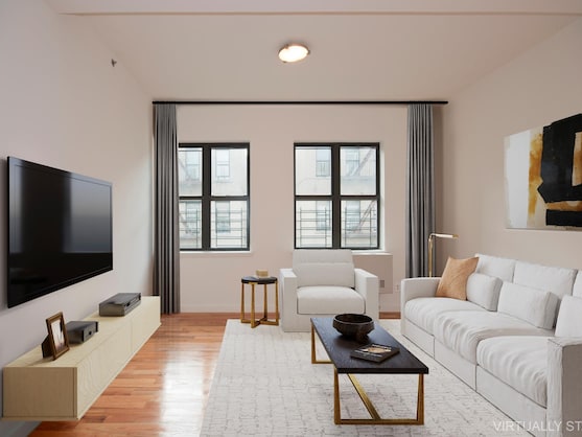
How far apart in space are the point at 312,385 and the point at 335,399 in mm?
636

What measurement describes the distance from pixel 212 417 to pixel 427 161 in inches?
177

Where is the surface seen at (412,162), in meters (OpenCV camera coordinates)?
(1.65, -0.76, 5.97)

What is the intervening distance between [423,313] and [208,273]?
3.06m

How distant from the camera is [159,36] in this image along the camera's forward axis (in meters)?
3.92

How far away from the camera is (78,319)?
3.45 meters

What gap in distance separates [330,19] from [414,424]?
306 centimetres

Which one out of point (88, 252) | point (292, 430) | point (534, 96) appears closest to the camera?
point (292, 430)

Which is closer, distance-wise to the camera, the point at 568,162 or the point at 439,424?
the point at 439,424

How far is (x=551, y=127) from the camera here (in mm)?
3894

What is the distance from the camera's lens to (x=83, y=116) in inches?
142

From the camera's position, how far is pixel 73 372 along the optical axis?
2436mm

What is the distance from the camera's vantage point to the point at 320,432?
8.30 feet

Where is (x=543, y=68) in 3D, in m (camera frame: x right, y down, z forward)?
(2.33, -1.38, 4.03)

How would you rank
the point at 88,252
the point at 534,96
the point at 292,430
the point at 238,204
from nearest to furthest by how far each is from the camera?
1. the point at 292,430
2. the point at 88,252
3. the point at 534,96
4. the point at 238,204

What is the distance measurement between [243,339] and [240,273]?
1.60m

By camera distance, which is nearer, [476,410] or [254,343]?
[476,410]

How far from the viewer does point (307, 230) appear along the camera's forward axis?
20.6 ft

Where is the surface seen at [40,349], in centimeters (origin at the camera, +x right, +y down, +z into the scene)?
(-156, 82, 274)

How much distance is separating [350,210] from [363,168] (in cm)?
63

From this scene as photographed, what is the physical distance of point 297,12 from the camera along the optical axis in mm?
2961

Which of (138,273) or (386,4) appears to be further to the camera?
(138,273)

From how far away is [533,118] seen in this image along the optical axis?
13.7 ft
